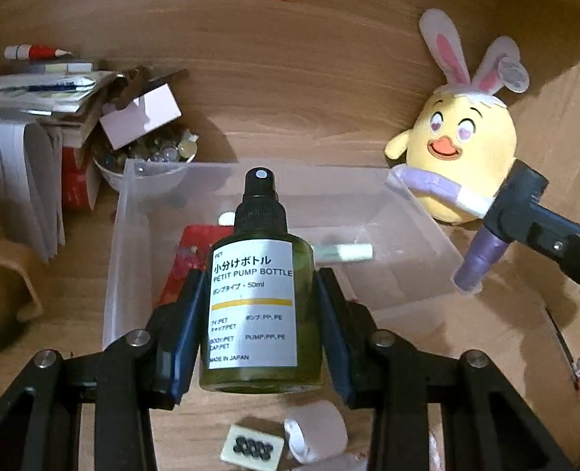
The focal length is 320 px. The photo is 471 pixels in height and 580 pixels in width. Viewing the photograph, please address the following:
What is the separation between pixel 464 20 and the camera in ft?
1.086

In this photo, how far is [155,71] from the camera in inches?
11.36

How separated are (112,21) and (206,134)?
17.6cm

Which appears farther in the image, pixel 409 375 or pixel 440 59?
pixel 440 59

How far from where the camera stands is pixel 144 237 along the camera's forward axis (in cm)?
26.1

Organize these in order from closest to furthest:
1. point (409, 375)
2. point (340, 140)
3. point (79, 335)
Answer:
point (409, 375)
point (79, 335)
point (340, 140)

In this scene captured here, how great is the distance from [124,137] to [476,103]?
39.4 centimetres

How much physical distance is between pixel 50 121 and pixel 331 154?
35.4 cm

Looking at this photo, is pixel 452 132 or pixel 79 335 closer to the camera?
pixel 79 335

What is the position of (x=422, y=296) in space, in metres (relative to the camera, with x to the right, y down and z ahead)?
(0.124, 0.059, 0.280)

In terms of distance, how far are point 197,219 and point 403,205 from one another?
20.0 centimetres

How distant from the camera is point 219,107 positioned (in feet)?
1.125

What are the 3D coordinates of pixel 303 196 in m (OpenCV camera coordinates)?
(0.014, -0.038, 0.310)

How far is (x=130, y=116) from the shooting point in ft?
0.808

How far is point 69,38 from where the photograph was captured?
225 mm

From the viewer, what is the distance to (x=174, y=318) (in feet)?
0.292

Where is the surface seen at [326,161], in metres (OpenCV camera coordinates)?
(0.052, -0.104, 0.443)

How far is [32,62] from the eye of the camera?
20.9 cm

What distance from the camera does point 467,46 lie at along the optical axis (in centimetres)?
36.2

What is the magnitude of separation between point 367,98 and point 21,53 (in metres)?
0.425

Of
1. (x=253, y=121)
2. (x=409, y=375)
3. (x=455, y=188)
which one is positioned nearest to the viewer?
(x=409, y=375)

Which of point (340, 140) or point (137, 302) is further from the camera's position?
point (340, 140)

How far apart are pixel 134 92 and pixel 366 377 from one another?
0.889 ft
